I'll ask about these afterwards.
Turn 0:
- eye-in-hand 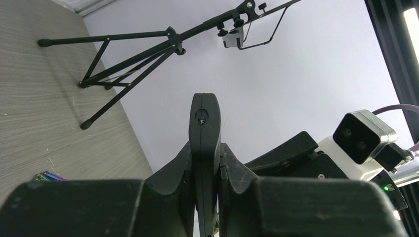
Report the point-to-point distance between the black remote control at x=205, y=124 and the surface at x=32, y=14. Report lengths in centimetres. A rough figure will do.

67 centimeters.

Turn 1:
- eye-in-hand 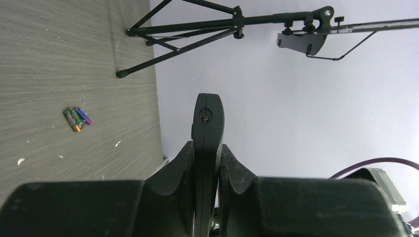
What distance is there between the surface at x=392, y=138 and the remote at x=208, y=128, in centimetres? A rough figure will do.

92 centimeters.

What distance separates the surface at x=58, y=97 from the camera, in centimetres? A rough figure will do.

35 centimeters.

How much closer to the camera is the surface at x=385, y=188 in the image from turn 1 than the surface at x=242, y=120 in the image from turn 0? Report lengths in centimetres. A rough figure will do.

61 centimeters.

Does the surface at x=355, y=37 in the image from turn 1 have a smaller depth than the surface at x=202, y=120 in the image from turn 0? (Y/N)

N.

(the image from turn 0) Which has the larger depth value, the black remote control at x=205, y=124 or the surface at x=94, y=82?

The surface at x=94, y=82.

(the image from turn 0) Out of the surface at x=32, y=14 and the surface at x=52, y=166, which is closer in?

The surface at x=52, y=166.

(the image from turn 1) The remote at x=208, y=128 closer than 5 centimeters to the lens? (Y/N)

N.

